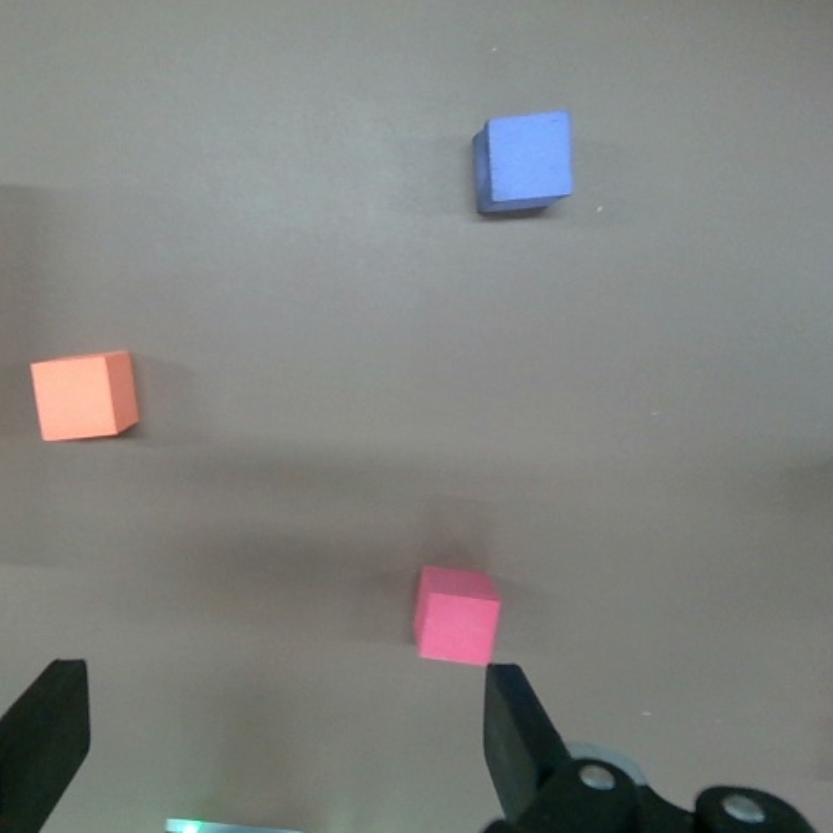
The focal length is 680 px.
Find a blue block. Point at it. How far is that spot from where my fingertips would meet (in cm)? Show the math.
Where the fingertips would meet: pixel (289, 678), depth ≈ 16.4 cm
Blue block: pixel (521, 151), depth ≈ 48.3 cm
Ahead = object depth - fingertip depth = 48.3 - 16.4 = 31.9 cm
Right of the fingertips ≈ 14.7 cm
Down from the fingertips ≈ -25.9 cm
Straight-line distance = √(ahead² + right² + down²) = √(31.9² + 14.7² + (-25.9)²) = 43.6 cm
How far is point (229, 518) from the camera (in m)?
0.601
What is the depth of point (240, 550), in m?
0.606
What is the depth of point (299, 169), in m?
0.546
